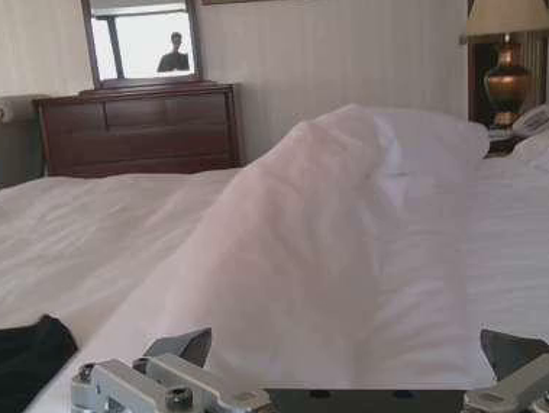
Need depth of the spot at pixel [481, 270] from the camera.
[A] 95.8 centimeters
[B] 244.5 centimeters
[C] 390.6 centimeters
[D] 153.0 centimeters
A
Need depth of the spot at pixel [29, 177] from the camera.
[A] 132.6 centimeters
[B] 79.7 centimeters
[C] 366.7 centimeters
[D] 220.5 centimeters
C
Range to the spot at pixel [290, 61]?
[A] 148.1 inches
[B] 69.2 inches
A
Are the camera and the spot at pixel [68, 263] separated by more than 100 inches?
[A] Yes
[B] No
B
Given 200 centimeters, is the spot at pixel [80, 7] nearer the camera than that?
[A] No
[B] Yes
A
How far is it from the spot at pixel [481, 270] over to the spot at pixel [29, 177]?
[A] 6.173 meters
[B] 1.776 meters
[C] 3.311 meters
C
